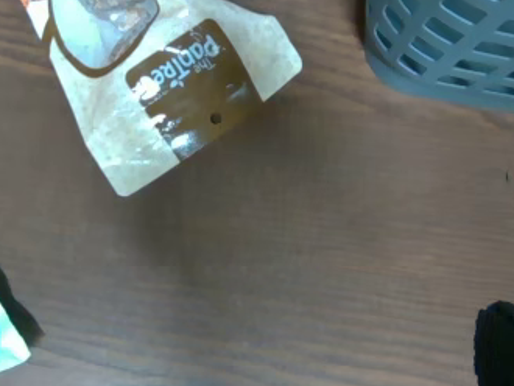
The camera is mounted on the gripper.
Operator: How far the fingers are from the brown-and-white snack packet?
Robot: 24.0cm
